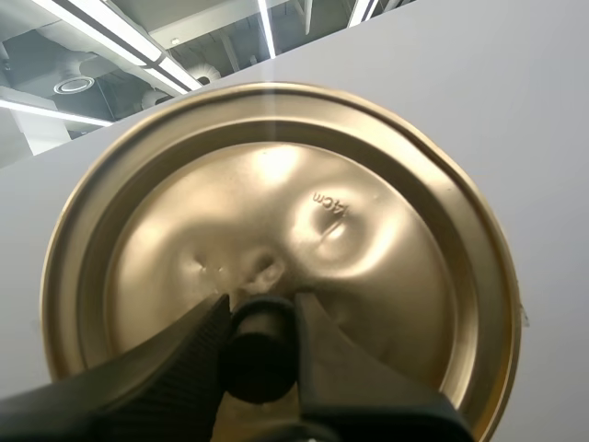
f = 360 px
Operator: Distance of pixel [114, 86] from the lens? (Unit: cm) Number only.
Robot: 154.8
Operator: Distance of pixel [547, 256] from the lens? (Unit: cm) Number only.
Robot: 32.1
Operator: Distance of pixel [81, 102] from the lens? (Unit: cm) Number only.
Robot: 146.6
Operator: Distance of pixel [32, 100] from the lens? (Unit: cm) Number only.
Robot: 137.6
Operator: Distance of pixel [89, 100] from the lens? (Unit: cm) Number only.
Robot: 147.8
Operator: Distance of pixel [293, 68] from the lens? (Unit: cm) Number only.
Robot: 32.5
